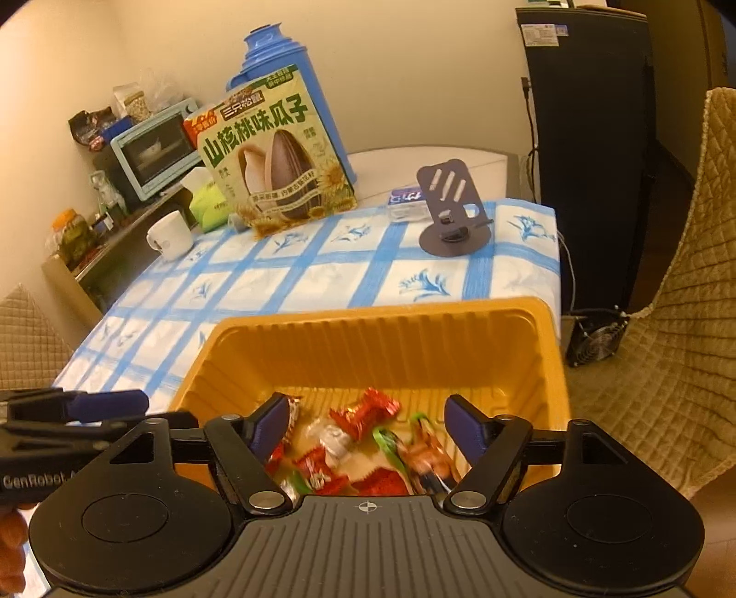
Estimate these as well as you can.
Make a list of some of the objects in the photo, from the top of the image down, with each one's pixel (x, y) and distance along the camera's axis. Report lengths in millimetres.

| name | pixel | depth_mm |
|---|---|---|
| blue thermos | [268, 51] | 440 |
| black refrigerator | [591, 71] | 458 |
| glass jar | [135, 106] | 954 |
| sunflower seed bag | [266, 146] | 460 |
| small blue white box | [407, 204] | 444 |
| green tissue pack | [209, 206] | 676 |
| white mug | [170, 236] | 623 |
| yellow plastic bin | [503, 356] | 230 |
| red wrapped candy | [375, 406] | 250 |
| red wrapped candy | [313, 466] | 222 |
| green orange candy wrapper | [429, 469] | 190 |
| red wrapped candy | [381, 481] | 185 |

